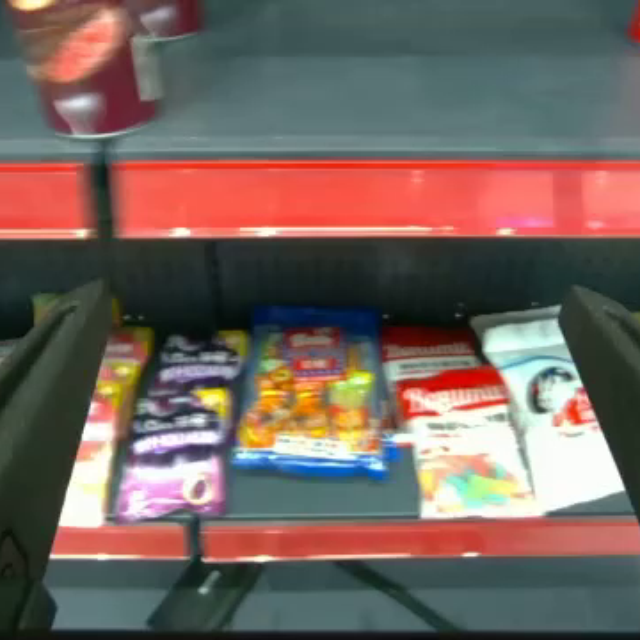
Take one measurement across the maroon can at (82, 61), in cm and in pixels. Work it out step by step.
Actual size ≈ 6.5 cm
Edge pixels: (33, 76), (151, 42)
Apparent size = sqrt((151 - 33)^2 + (76 - 42)^2) = 123 px
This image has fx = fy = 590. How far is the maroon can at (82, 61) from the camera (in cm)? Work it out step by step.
Depth = focal length * actual size / apparent size = 590 * 6.5 / 123 = 31.2 cm
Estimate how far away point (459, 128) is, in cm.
33.1
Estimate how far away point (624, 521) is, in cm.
61.9
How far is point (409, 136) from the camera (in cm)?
32.3
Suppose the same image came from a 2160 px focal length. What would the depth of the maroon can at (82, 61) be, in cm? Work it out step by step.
Depth = focal length * actual size / apparent size = 2160 * 6.5 / 123 = 114.1 cm
